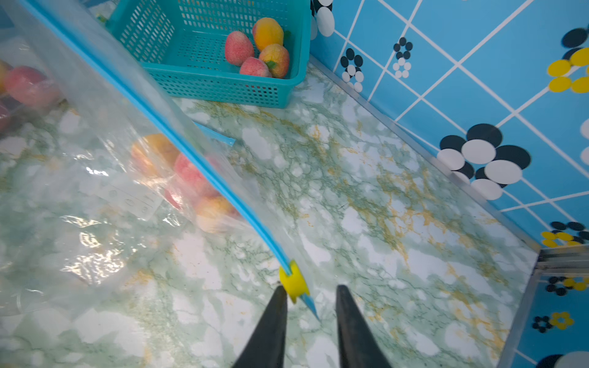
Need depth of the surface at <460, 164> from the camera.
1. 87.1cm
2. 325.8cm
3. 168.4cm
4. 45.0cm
4.
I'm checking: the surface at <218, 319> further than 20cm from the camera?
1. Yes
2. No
1.
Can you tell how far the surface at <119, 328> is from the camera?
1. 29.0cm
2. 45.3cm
1.
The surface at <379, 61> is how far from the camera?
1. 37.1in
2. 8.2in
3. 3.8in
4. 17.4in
4.
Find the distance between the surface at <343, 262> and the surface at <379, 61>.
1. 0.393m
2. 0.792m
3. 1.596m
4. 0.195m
1.
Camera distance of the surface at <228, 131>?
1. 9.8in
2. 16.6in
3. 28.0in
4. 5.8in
2.
